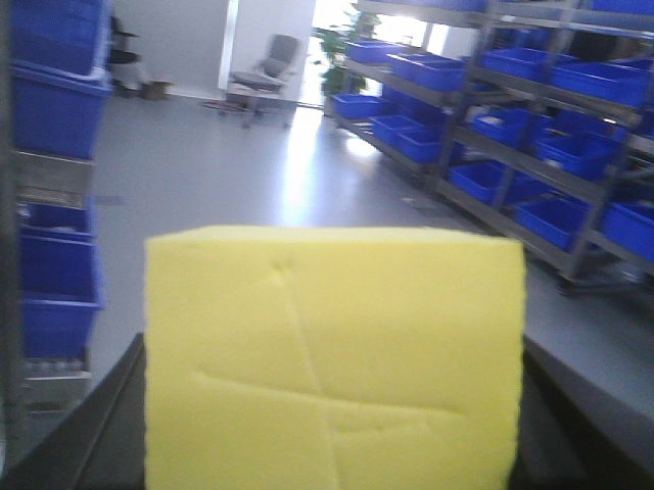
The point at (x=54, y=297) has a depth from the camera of 1.47 m.
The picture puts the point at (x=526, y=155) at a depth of 2.71 m.
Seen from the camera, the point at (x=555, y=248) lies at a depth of 2.58 m.
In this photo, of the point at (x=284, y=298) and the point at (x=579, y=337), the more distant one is the point at (x=579, y=337).
